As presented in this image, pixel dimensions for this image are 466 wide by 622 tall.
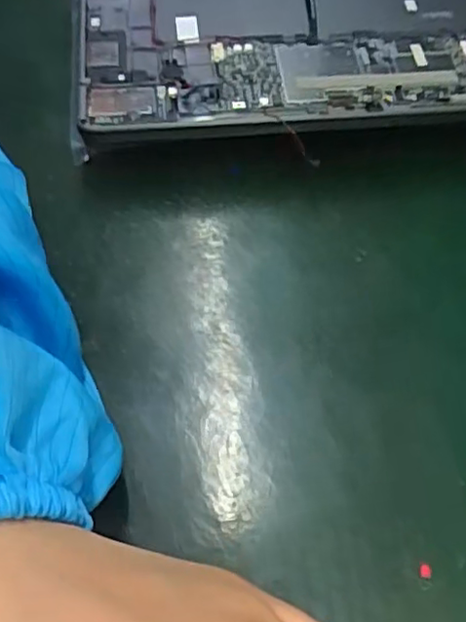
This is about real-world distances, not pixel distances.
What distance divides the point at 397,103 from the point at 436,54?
4.7 centimetres

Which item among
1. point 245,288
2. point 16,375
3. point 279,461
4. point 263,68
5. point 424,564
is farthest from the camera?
point 263,68

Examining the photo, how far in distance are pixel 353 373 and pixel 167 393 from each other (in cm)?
7.2

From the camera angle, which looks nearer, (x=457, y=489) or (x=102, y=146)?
(x=457, y=489)

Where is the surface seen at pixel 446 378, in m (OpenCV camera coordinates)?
(0.084, 0.027, 0.236)

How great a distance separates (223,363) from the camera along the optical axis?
0.794 ft

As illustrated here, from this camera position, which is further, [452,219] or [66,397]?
[452,219]

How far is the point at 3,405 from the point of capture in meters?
0.16

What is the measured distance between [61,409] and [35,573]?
0.05 m

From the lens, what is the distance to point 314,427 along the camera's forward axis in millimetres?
227

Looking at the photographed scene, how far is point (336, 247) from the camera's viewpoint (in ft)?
0.89

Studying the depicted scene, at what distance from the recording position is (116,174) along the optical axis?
0.937ft

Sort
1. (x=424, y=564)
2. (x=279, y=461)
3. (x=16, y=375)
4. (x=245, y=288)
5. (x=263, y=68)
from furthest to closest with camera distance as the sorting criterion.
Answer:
(x=263, y=68), (x=245, y=288), (x=279, y=461), (x=424, y=564), (x=16, y=375)

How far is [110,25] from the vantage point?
12.55 inches

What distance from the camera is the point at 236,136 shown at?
28.2 cm

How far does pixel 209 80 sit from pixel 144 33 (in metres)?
0.05

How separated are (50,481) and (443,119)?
235 mm

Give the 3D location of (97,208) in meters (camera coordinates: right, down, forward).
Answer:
(-0.060, -0.045, 0.284)

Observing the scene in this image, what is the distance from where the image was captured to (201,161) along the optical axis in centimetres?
28.6

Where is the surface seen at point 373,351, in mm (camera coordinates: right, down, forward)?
(56, 16, 242)

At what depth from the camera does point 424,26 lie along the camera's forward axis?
32.9 centimetres

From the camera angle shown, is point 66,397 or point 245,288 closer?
point 66,397

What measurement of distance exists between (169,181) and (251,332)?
0.08 metres
